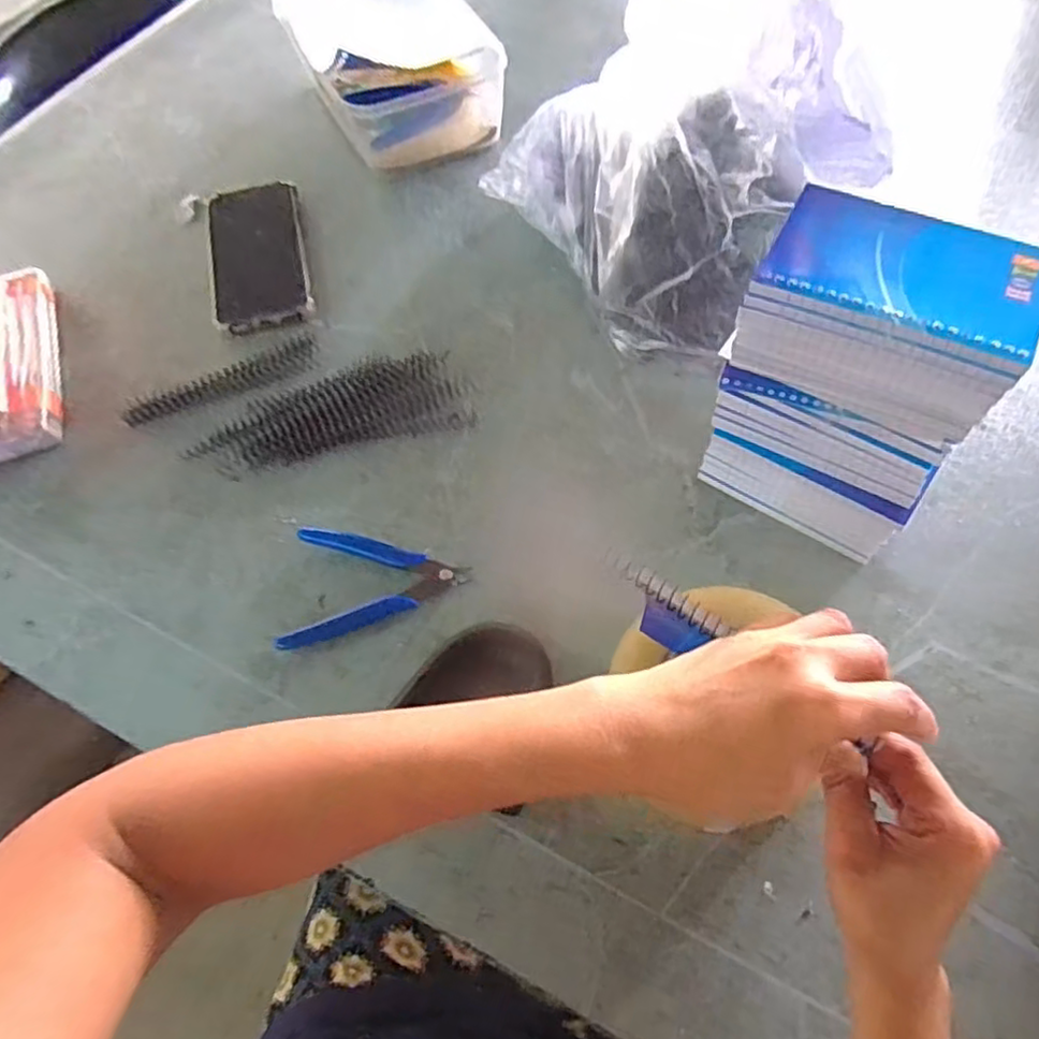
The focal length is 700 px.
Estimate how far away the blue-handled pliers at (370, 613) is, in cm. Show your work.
Edges: (275, 649), (466, 575)
True span across the view ≈ 13.6 cm
Span in the image = √((466 − 275)² + (649 − 575)²) = 205 px
Depth = focal length × true span / span in the image = 700 × 13.6 / 205 = 46.4 cm
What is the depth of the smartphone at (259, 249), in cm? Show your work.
Edges: (246, 188), (267, 329)
True span across the view ≈ 12.4 cm
Span in the image = √((267 − 246)² + (329 − 188)²) = 143 px
Depth = focal length × true span / span in the image = 700 × 12.4 / 143 = 60.7 cm
